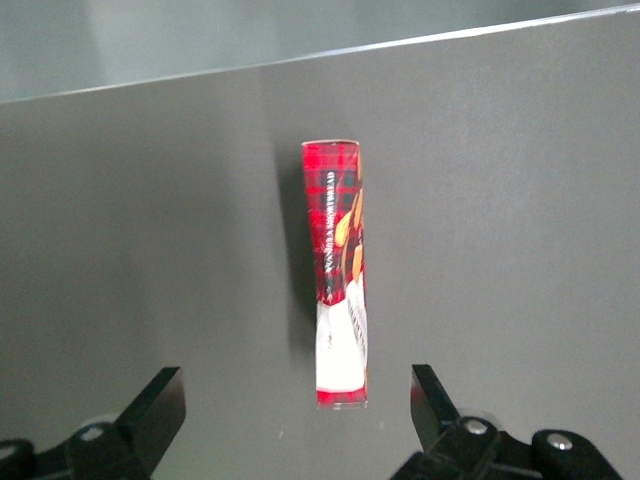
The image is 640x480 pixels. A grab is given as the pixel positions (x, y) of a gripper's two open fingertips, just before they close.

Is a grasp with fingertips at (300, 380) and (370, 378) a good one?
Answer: No

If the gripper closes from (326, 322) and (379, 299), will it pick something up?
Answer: No

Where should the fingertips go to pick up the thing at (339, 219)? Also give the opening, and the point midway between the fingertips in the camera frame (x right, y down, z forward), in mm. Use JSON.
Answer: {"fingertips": [[304, 275], [357, 274]], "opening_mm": 43, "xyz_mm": [6, 24, 315]}

